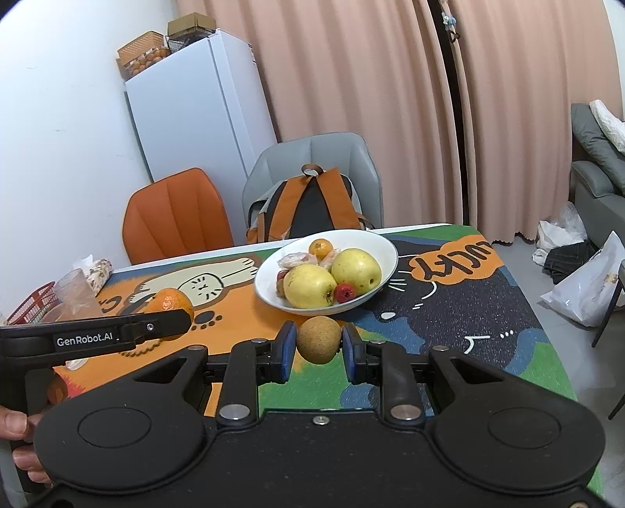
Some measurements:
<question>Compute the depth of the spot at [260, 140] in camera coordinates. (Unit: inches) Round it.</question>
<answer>48 inches</answer>
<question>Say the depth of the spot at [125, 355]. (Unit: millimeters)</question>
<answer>368 millimeters</answer>
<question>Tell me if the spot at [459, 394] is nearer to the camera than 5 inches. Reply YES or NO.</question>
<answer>YES</answer>
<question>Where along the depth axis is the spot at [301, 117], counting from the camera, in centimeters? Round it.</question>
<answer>144 centimeters</answer>
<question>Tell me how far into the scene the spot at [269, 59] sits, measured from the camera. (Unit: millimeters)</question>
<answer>1276 millimeters</answer>
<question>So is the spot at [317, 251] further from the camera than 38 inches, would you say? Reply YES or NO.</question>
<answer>NO</answer>
